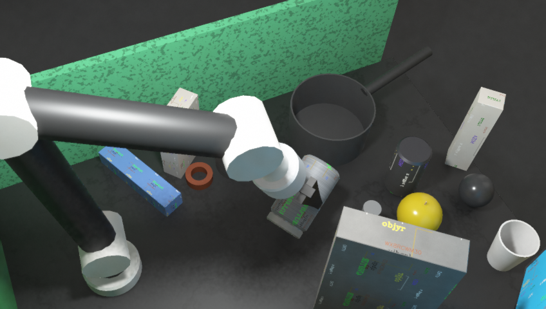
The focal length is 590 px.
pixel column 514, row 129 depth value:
212.4 cm
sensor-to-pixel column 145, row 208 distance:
112.9 cm
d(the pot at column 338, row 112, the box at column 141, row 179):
44.2 cm
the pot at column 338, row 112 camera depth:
127.7 cm
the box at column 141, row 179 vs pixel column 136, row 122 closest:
Pixel column 136, row 122
